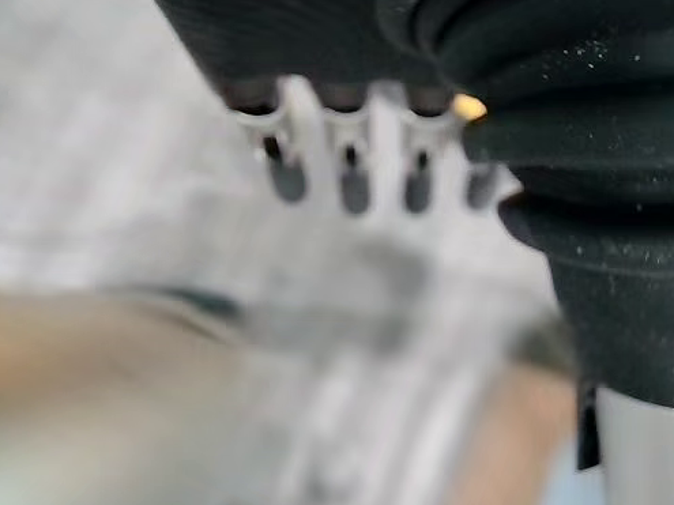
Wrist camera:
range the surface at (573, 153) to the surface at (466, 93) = 2.7 centimetres.
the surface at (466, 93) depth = 8.1 centimetres.
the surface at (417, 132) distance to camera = 14.3 centimetres.
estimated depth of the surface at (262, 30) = 9.2 centimetres.
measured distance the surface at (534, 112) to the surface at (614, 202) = 2.0 centimetres.
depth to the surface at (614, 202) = 6.5 centimetres.
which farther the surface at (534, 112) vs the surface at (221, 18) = The surface at (221, 18).
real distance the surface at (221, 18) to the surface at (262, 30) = 0.8 centimetres.
